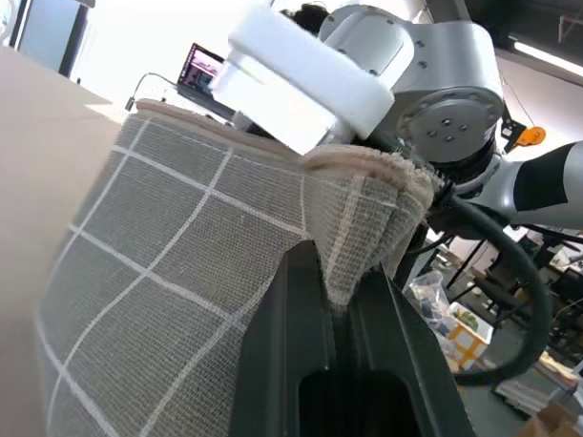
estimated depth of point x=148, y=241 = 13 cm
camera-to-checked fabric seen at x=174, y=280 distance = 12 cm
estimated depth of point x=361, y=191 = 7 cm
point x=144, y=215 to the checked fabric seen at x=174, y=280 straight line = 4 cm
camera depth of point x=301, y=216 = 11 cm
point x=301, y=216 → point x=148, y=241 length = 6 cm
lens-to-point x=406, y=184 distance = 7 cm
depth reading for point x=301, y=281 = 7 cm
